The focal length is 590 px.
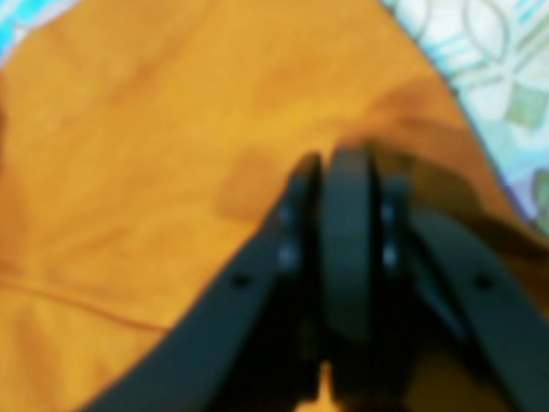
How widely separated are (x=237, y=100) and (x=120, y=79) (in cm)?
2.9

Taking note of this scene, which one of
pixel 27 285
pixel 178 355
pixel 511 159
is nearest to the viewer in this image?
pixel 178 355

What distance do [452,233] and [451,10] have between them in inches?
1.82

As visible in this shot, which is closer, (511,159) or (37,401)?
(511,159)

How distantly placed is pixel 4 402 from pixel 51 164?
63mm

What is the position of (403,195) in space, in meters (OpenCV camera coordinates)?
(0.021, -0.002, 0.095)

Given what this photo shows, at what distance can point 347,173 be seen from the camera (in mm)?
98

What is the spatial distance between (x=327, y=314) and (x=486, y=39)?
0.200 ft

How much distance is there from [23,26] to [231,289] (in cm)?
10.3

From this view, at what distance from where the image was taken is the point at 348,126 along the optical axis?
0.121m

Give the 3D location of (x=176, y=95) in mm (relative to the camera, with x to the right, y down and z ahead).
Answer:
(-21, -24, 135)

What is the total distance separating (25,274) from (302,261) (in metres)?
0.087

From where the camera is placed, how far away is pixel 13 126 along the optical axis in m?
0.155

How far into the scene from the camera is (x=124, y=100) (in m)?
0.140

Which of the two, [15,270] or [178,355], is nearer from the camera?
[178,355]

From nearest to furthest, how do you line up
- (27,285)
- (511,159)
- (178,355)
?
(178,355) < (511,159) < (27,285)

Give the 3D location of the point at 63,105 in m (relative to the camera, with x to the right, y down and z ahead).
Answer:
(-0.049, -0.023, 0.148)

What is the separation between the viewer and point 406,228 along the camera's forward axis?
92 mm

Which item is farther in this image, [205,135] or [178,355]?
[205,135]

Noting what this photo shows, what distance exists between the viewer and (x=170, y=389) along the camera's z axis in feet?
0.218

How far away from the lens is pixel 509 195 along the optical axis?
10.9 centimetres

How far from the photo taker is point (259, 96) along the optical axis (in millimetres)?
127

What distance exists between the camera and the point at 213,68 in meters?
0.131
